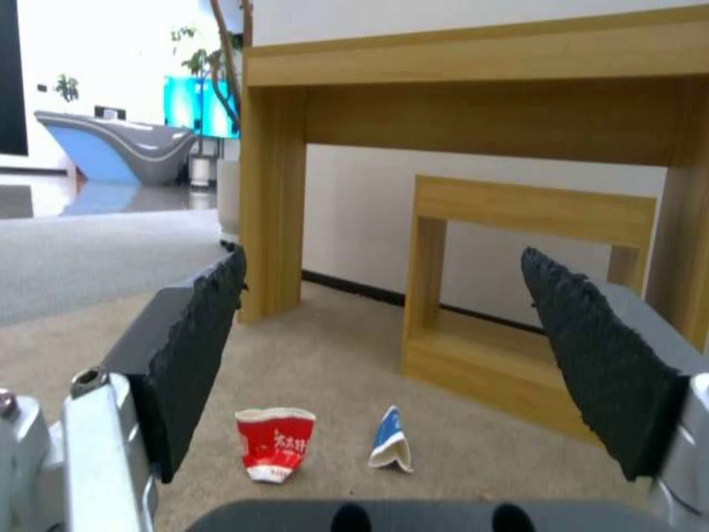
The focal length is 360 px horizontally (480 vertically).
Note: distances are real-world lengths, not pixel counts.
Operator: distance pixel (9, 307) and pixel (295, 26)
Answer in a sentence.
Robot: The distance is about 1.60 m.
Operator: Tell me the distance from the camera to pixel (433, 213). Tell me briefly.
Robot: 1.06 m from the camera.
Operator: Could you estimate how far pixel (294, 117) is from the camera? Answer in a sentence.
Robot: The depth is 1.55 m.
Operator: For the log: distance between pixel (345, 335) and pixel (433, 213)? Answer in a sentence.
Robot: I get 0.54 m.
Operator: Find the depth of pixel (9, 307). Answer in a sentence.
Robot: That's 1.33 m.
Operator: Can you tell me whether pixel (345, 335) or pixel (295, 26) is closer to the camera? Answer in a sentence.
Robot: That would be pixel (345, 335).
